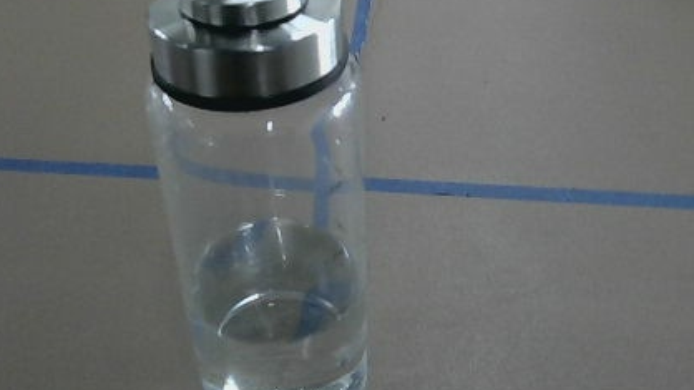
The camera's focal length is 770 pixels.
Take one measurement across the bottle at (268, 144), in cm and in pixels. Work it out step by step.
Real span ≈ 5.6 cm
Endpoints: (156, 151), (361, 140)
Span in pixels = sqrt((361 - 156)^2 + (151 - 140)^2) = 205 px
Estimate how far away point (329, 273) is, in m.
0.221
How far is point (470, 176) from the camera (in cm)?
39.5
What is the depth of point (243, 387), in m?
0.244
